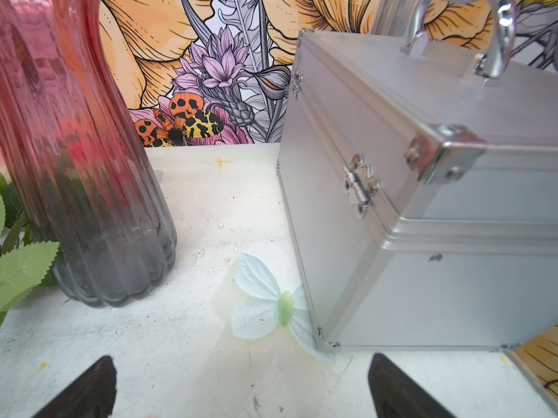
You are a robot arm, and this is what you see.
**Question:** Which object lies further away from the lens, the spot at 116,102 or the spot at 304,304?
**Answer:** the spot at 304,304

**Question:** Which object lies further away from the lens, the spot at 172,102 or the spot at 356,56?
**Answer:** the spot at 172,102

**Question:** Which object lies further away from the lens, the spot at 132,6 or the spot at 373,341?
**Answer:** the spot at 132,6

